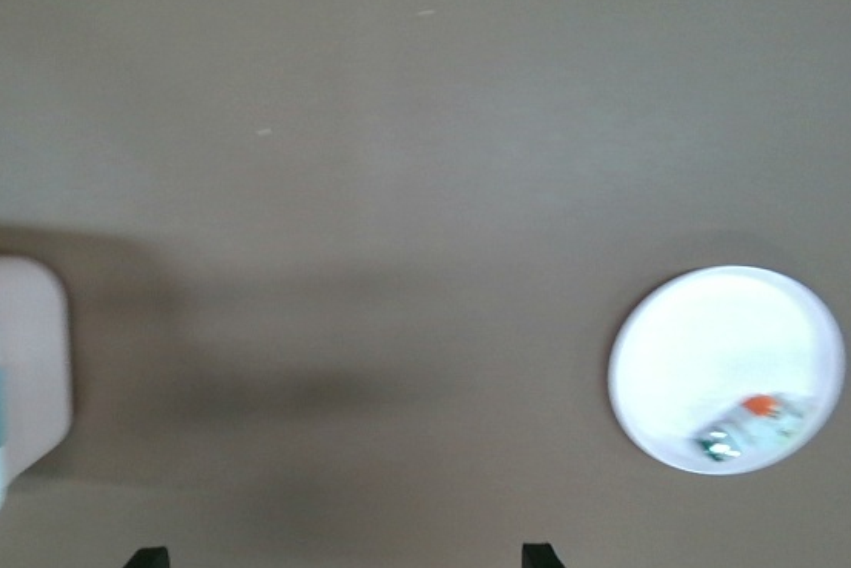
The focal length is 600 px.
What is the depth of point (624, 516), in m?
0.560
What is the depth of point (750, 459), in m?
0.514
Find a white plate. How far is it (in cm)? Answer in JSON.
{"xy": [731, 333], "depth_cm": 50.8}
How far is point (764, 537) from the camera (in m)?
0.550
